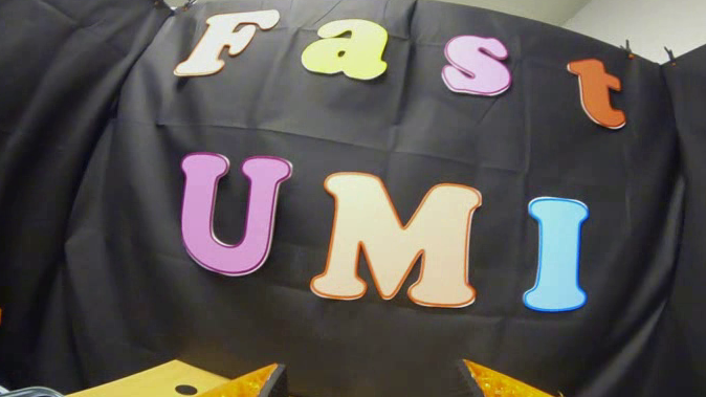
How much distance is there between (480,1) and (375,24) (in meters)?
1.924

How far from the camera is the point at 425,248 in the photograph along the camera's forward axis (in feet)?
2.490

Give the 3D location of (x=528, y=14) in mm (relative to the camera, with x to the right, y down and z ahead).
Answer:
(1418, -1792, 2127)

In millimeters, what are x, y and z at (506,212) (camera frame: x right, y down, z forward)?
(383, 35, 778)

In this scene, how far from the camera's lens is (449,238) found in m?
0.763

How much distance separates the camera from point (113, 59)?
32.27 inches

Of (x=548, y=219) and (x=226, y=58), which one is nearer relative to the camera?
(x=548, y=219)

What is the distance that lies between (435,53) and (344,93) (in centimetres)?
32.4

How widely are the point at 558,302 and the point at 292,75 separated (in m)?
1.012

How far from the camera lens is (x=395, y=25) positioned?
3.134 feet

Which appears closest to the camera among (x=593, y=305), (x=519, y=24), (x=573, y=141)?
(x=593, y=305)

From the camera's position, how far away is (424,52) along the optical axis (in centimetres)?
92.6

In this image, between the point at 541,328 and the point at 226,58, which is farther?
the point at 226,58

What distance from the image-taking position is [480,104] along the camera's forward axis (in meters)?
0.867

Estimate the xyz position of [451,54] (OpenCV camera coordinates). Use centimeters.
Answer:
(29.4, -50.4, 91.3)

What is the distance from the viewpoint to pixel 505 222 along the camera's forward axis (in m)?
0.771

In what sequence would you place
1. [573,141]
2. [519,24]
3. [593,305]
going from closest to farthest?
[593,305], [573,141], [519,24]

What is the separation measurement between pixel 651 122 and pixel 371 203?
101.6cm

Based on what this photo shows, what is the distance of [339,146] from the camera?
0.833 metres

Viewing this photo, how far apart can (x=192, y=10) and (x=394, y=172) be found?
3.668 ft

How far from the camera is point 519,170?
2.632 ft

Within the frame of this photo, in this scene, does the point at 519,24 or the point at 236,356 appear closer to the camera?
the point at 236,356

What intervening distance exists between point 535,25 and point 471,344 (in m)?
1.187
